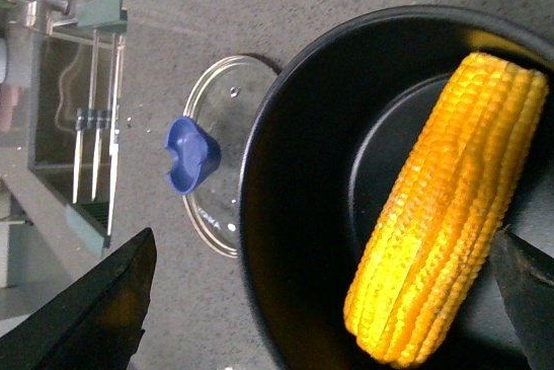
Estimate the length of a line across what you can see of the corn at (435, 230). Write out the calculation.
True span ≈ 14.9 cm
Edge pixels: (377, 360), (511, 62)
Apparent span = √((511 - 377)² + (360 - 62)²) = 327 px
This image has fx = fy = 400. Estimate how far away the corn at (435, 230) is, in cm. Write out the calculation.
Distance from the camera = focal length · true span / apparent span = 400 · 14.9 / 327 = 18.2 cm
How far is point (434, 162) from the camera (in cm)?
17.7
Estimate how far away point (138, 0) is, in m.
0.513
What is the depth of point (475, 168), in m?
0.167
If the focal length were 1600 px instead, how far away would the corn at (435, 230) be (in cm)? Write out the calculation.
Distance from the camera = focal length · true span / apparent span = 1600 · 14.9 / 327 = 72.9 cm
